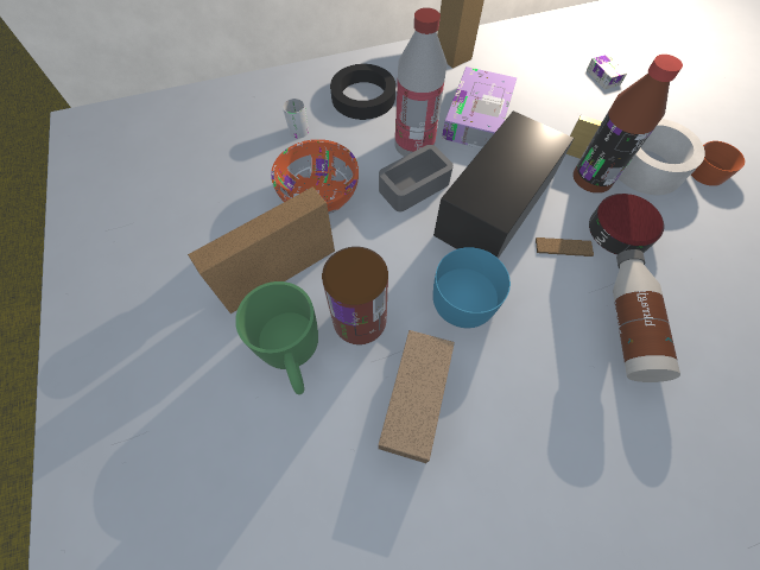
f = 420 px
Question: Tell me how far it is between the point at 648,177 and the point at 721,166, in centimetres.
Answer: 14.9

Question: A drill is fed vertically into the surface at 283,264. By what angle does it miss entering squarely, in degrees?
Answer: 90

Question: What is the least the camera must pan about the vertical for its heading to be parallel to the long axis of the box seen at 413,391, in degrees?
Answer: 16

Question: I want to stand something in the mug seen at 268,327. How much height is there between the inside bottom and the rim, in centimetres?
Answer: 6.9

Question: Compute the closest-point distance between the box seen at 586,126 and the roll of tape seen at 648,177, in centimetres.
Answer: 4.2

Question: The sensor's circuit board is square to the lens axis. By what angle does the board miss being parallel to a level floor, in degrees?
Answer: 28

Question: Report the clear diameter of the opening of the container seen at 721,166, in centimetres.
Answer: 5.7

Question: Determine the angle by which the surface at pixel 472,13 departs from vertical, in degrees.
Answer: 0

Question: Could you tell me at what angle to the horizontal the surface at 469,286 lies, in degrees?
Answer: 0

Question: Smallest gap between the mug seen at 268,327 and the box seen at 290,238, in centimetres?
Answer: 3.0

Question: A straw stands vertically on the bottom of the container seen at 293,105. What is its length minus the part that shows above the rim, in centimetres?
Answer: 4.1

